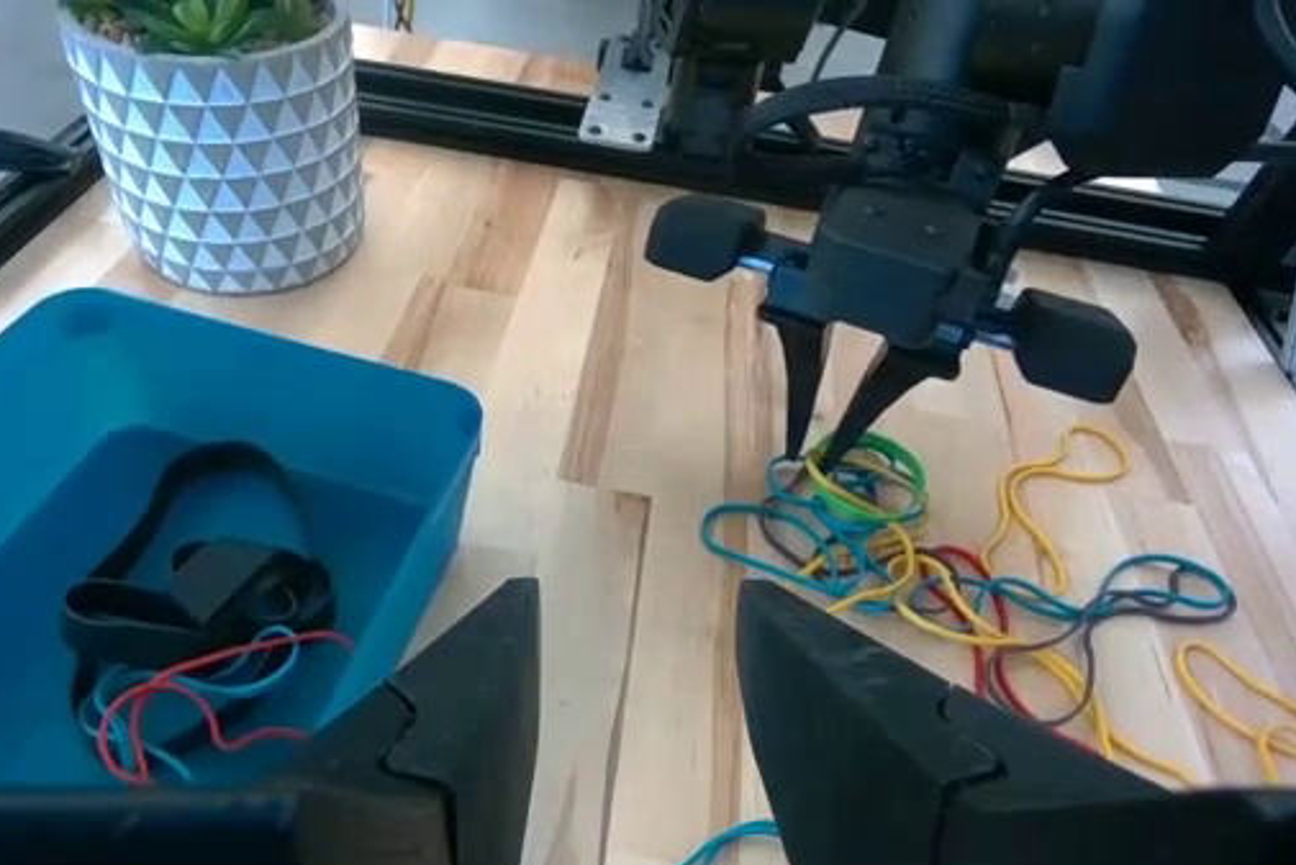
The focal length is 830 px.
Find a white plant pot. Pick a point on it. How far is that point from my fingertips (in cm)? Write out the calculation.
Where the fingertips would meet: at (644, 615), depth ≈ 11.0 cm
White plant pot: at (227, 132), depth ≈ 37.4 cm
Ahead = object depth − fingertip depth = 37.4 − 11.0 = 26.4 cm
Right of the fingertips ≈ -16.4 cm
Down from the fingertips ≈ -17.2 cm
Straight-line distance = √(ahead² + right² + down²) = √(26.4² + (-16.4)² + (-17.2)²) = 35.5 cm
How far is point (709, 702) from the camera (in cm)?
30.9
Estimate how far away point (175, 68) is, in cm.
35.3
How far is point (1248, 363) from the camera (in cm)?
48.7
